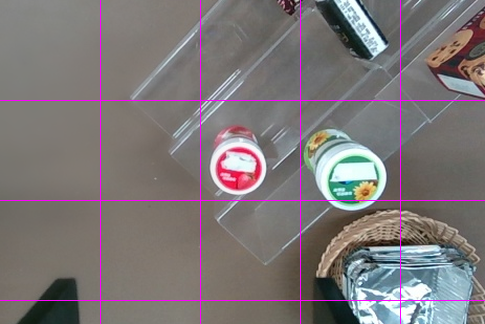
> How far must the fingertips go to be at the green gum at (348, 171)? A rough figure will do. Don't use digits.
twenty-one centimetres
